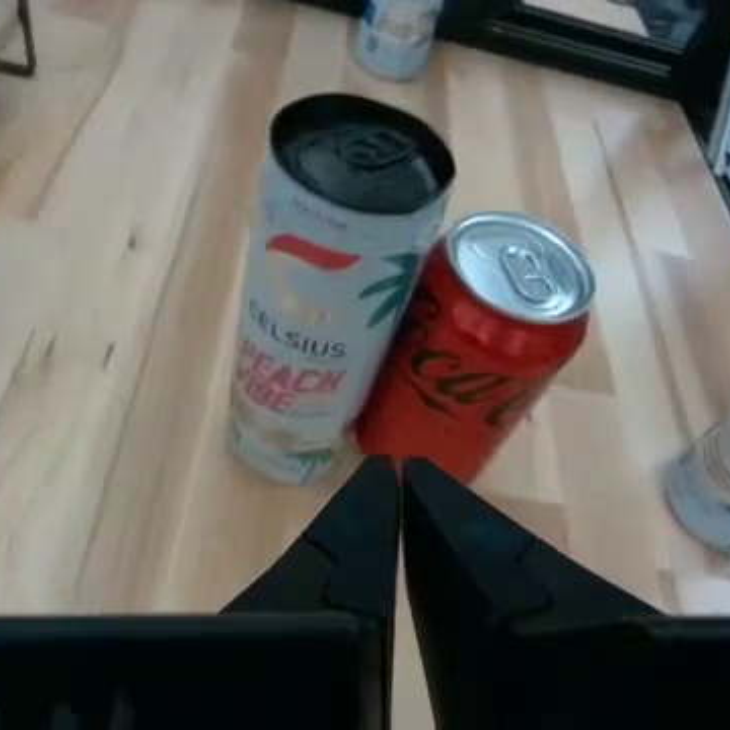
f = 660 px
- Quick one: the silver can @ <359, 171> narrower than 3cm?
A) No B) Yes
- A)
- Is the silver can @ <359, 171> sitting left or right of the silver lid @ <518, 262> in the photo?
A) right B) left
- B)
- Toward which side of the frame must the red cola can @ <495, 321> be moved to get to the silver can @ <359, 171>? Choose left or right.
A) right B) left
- B)
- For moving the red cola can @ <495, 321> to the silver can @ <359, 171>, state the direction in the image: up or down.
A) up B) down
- A)
